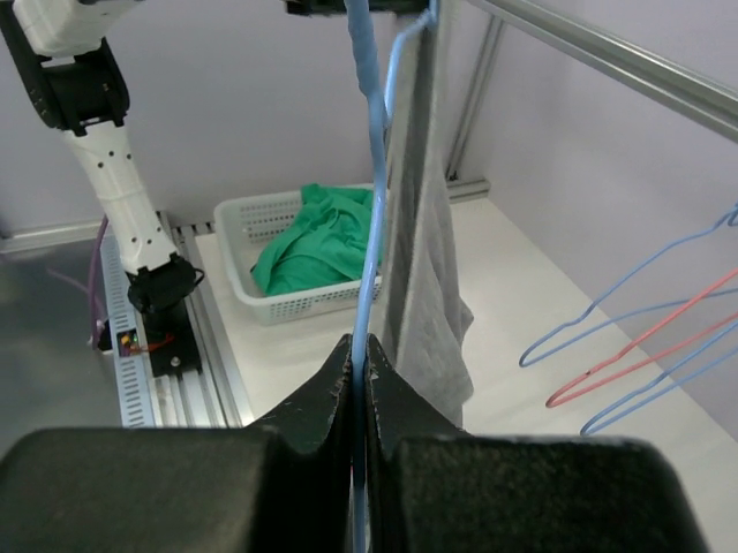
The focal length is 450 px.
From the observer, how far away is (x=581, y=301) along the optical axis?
92.3cm

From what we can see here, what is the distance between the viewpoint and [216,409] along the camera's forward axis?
0.650m

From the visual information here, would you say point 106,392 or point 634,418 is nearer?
point 106,392

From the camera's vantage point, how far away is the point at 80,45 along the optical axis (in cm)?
44.7

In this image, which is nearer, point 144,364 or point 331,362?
point 331,362

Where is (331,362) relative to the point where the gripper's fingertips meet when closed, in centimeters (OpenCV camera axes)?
(-0.6, 0.1, -3.2)

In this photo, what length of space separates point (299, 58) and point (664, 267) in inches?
29.61

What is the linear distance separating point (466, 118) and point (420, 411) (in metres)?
1.130

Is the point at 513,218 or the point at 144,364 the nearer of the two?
the point at 144,364

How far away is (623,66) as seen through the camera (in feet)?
1.487

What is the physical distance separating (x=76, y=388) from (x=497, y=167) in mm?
955

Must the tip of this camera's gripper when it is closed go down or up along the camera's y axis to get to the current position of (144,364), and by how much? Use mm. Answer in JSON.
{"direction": "down", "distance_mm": 108}

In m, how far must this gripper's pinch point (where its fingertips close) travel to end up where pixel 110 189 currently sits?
0.516

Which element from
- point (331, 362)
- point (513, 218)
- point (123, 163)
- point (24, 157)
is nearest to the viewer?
point (331, 362)

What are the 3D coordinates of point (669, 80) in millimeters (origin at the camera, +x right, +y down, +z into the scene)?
(281, -187, 417)

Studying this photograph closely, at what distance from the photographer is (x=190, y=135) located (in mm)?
848

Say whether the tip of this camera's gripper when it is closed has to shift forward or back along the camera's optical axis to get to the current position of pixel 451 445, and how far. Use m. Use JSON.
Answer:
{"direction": "back", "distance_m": 0.115}

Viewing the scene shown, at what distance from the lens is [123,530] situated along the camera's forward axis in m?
0.029

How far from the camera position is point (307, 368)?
2.374ft

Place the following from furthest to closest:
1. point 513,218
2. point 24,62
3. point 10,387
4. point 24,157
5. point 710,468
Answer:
point 513,218 → point 24,157 → point 710,468 → point 10,387 → point 24,62

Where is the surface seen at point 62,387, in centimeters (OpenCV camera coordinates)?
(-43.9, 15.4, 64.0)

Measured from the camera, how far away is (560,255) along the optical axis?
0.973m

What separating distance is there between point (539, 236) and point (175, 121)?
78.5cm

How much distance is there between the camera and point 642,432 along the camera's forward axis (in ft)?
2.374

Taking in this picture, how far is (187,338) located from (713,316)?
2.778 feet

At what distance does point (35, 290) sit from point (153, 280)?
0.295 m

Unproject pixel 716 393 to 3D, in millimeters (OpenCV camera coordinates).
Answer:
(579, 188, 744)
